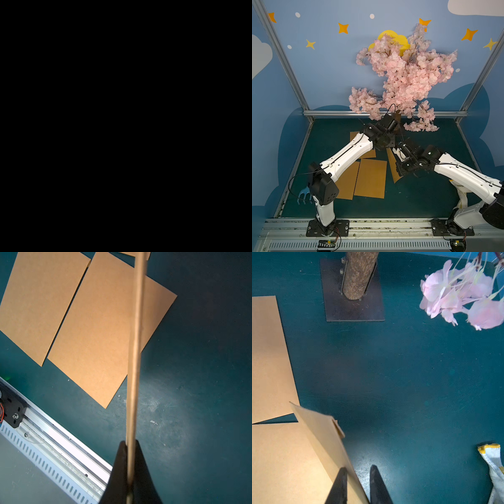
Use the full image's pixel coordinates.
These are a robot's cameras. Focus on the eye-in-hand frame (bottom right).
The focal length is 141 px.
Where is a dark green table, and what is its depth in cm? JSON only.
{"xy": [420, 382], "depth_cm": 36.0}
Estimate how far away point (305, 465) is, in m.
0.29
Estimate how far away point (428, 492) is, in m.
0.34
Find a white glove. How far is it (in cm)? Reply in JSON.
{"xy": [500, 474], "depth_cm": 34.8}
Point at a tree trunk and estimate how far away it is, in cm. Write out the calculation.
Location: (358, 273)
Edge pixels: (343, 271), (371, 277)
Size in pixels = sqrt((371 - 343)^2 + (277 - 271)^2) = 29 px
Actual size: about 5.4 cm
Depth = focal length * actual size / size in pixels = 141 * 5.4 / 29 = 26.3 cm
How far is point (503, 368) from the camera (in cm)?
42.9
